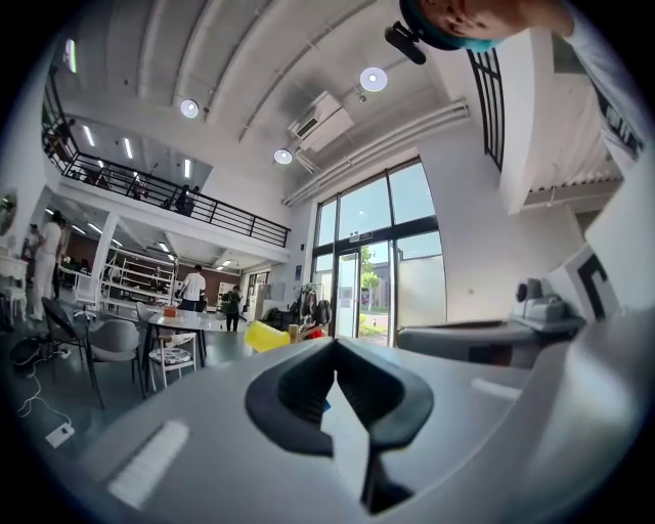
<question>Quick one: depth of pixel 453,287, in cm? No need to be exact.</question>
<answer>Roughly 203 cm.</answer>
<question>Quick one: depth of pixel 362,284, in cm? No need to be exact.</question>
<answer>Roughly 351 cm.</answer>
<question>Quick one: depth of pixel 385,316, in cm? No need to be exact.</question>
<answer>Roughly 298 cm.</answer>
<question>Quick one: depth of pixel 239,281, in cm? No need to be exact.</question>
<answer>Roughly 693 cm.</answer>
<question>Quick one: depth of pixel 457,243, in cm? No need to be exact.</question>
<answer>Roughly 210 cm.</answer>
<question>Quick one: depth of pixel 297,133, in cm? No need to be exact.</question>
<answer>Roughly 300 cm.</answer>
